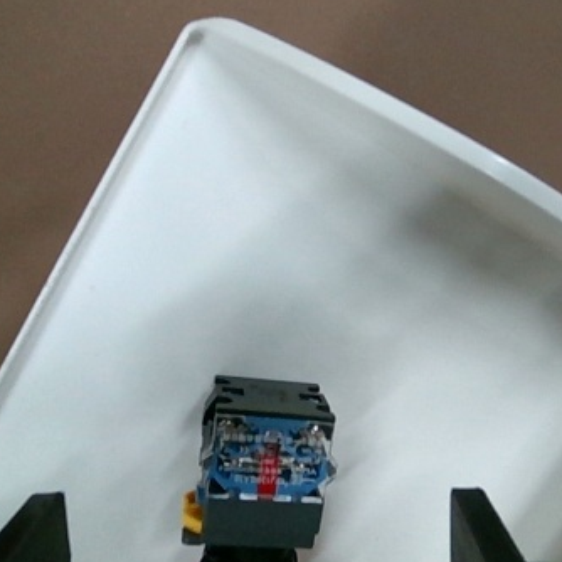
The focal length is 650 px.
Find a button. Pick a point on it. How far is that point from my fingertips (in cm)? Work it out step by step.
Where the fingertips would meet: pixel (258, 502), depth ≈ 16.4 cm
Button: pixel (258, 515), depth ≈ 17.4 cm
Forward = object depth - fingertip depth = 17.4 - 16.4 = 1.0 cm
Right of the fingertips ≈ -0.1 cm
Down from the fingertips ≈ 0.8 cm
Total distance = √(forward² + right² + down²) = √(1.0² + (-0.1)² + 0.8²) = 1.3 cm
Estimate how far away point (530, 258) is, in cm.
19.9
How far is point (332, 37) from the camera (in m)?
0.323
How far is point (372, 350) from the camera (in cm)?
20.1
